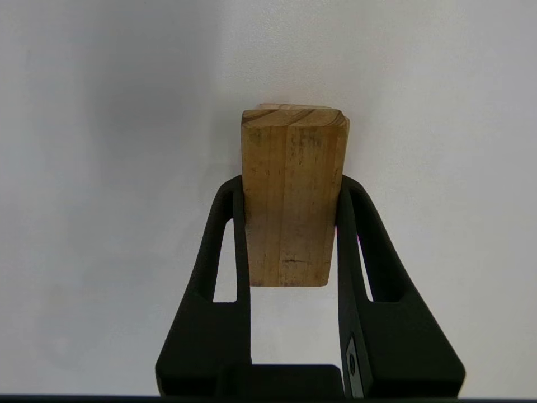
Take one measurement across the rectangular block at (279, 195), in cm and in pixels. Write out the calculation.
Real size ≈ 3.7 cm
Edges: (243, 195), (338, 195)
Size in the image = 338 − 243 = 95 px
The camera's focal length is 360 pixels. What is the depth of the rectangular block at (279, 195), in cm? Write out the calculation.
Depth = focal length × real size ÷ size in the image = 360 × 3.7 ÷ 95 = 14.0 cm
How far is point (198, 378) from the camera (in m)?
0.08
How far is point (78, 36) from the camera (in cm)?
15.4
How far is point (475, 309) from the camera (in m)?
0.24
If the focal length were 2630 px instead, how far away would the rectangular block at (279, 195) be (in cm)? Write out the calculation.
Depth = focal length × real size ÷ size in the image = 2630 × 3.7 ÷ 95 = 102.4 cm
